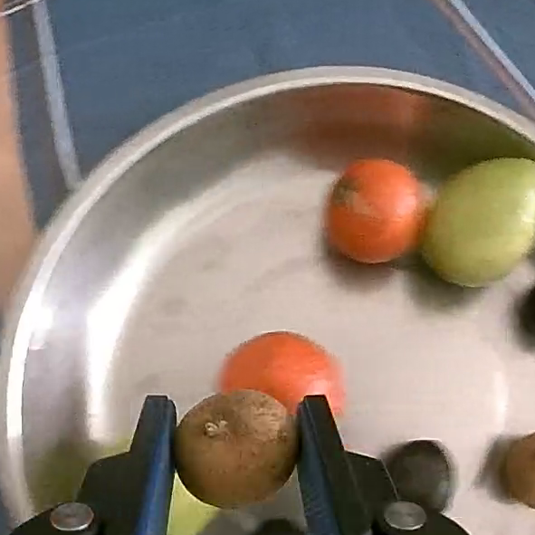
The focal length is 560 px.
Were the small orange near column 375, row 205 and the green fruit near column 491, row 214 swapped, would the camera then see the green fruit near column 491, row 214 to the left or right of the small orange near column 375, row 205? Left
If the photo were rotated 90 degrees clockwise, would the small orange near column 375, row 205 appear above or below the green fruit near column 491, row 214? Above
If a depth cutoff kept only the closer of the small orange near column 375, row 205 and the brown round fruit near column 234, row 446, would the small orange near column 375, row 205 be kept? No
